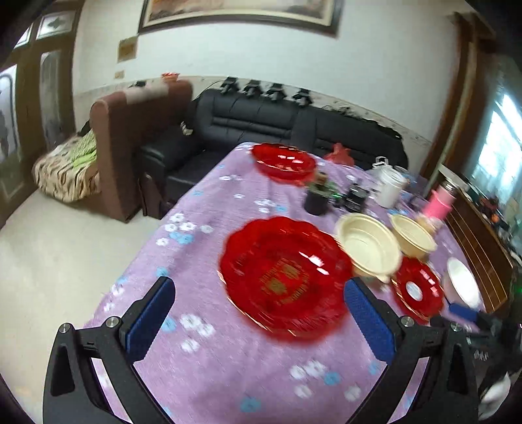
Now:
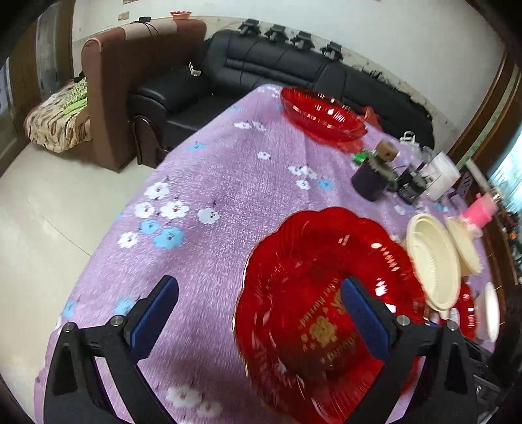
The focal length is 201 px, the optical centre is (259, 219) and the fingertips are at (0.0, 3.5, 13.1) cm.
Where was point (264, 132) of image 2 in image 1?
[239, 181]
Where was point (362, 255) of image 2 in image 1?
[301, 242]
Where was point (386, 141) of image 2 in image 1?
[318, 170]
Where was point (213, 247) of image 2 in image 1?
[211, 243]
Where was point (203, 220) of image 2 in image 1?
[204, 231]
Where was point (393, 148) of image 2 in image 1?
[326, 174]
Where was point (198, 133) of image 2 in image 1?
[196, 186]
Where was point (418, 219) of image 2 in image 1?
[352, 218]
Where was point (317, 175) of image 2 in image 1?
[275, 204]
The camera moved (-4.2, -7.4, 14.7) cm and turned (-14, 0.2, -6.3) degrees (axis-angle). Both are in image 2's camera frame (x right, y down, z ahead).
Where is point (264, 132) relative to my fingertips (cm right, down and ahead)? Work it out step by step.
In image 1: (239, 181)
Lens distortion: small
Corrected for the turn = (239, 181) rotated by (14, -0.2, 6.3) degrees = (244, 124)
Disparity in x = 244 - 264 = -20 px
Pixels from centre = 244 - 259 = -15 px
Depth = (focal length × move right - pixels from centre × move ahead) / disparity = (201 × (-4.2) - (-15) × 14.7) / (-20) = (-844.2 - (-220.5)) / (-20) = -623.7 / (-20) = 31.2 cm
Right of the camera ≈ 0.7 cm
Down from the camera ≈ -14.5 cm
Offset = (right, down, depth) - fingertips = (0.7, -14.5, 31.2) - (0.0, 3.5, 13.1) = (0.7, -18.0, 18.1) cm
Between the fingers? no
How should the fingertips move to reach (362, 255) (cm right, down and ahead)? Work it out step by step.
In image 1: (301, 242)
Lens distortion: too large to triangulate
Depth by eye ≈ 16.3 cm
Right of the camera ≈ 9.3 cm
Down from the camera ≈ 3.2 cm
Offset = (right, down, depth) - fingertips = (9.3, 3.2, 16.3) - (0.0, 3.5, 13.1) = (9.3, -0.3, 3.2) cm
Between the fingers? no
